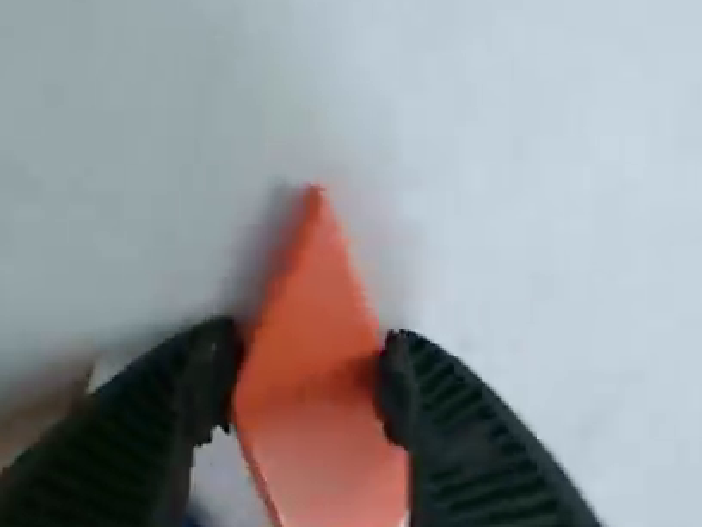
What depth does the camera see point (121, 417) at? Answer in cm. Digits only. 10.2
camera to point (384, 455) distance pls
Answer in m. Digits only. 0.139
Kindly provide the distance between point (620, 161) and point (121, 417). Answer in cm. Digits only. 9.4
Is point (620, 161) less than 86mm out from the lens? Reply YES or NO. NO.
